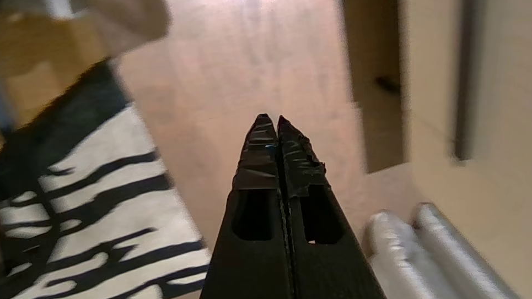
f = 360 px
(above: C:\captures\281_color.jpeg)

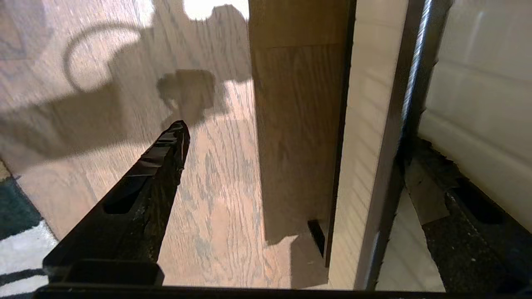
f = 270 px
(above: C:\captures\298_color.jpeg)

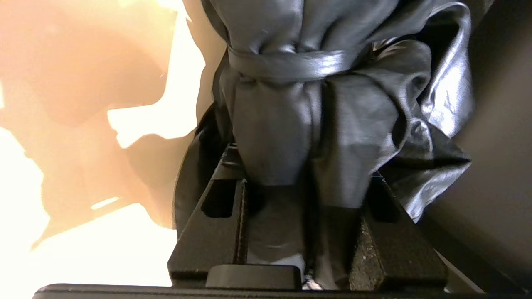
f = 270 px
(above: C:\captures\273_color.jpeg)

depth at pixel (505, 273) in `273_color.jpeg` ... 34.8 centimeters
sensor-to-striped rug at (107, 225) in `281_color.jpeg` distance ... 71.9 centimeters
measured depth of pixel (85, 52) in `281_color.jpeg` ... 55.1 centimeters
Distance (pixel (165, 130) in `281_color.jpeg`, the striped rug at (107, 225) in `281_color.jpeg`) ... 25.2 centimeters
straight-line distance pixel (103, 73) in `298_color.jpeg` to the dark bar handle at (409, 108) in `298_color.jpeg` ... 34.6 centimeters
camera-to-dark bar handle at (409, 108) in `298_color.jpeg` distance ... 17.6 centimeters
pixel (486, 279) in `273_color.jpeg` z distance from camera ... 36.0 centimeters
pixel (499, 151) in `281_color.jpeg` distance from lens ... 39.6 centimeters
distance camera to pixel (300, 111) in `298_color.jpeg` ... 41.1 centimeters
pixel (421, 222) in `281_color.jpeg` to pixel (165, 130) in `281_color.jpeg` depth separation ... 22.2 centimeters
